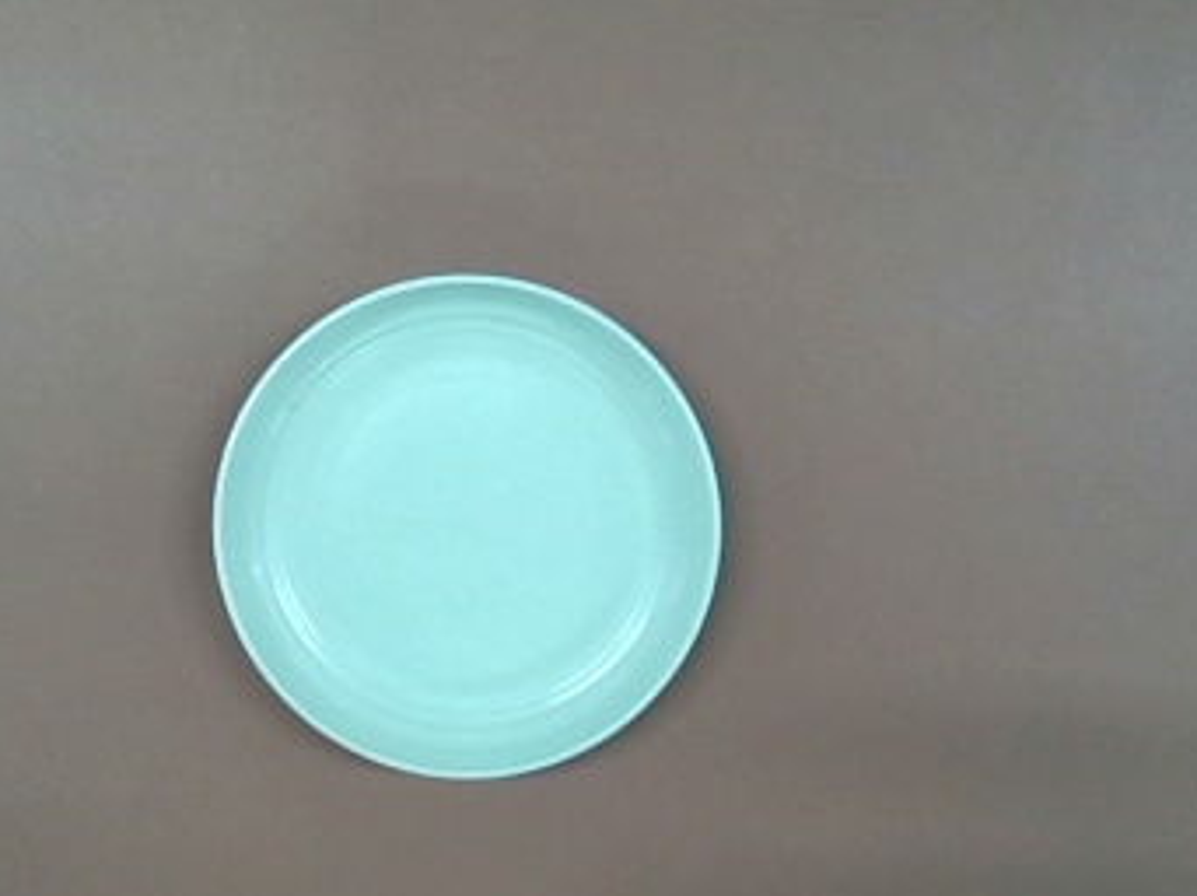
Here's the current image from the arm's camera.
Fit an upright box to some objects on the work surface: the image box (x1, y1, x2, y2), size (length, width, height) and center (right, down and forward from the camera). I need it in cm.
1. turquoise plate: [214, 276, 721, 777]; [19.4, 19.3, 2.1]; [-5.3, 3.4, 54.2] cm

